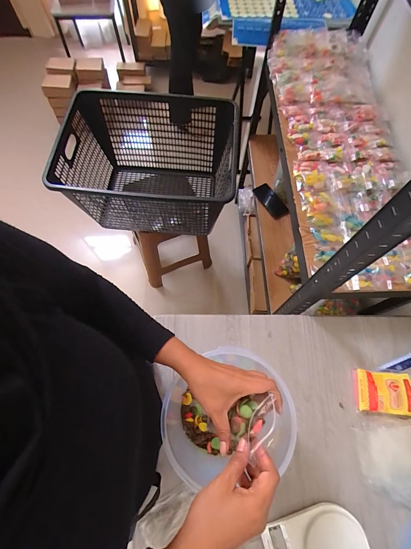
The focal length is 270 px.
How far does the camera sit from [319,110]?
2.606 feet

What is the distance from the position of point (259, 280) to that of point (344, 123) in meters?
0.669

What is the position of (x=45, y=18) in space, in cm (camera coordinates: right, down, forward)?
(-91.1, -145.3, 153.9)

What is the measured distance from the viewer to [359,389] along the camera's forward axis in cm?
59.7

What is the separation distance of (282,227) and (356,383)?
62.0cm

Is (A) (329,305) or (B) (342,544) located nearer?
(B) (342,544)

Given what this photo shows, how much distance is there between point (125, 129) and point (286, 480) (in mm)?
1170

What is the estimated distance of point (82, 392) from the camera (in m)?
0.235

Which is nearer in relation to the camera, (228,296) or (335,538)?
(335,538)

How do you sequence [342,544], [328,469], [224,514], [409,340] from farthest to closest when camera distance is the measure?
[409,340] → [328,469] → [342,544] → [224,514]

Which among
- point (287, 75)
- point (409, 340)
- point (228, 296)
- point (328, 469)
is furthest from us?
point (228, 296)

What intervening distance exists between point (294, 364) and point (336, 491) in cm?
24.7

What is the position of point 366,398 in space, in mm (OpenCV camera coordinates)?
(351, 270, 589)

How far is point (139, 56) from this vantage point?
5.847 ft

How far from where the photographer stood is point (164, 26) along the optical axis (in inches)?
67.21

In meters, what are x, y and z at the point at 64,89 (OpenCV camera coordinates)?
(-0.778, -1.021, 1.492)

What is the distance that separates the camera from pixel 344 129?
2.545ft

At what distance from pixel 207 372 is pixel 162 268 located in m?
0.995

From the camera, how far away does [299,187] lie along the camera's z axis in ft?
2.286

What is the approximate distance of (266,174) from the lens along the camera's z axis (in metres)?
1.217

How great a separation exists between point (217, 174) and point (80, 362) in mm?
1008

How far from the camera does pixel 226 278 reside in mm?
2205

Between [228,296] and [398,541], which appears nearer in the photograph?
[398,541]
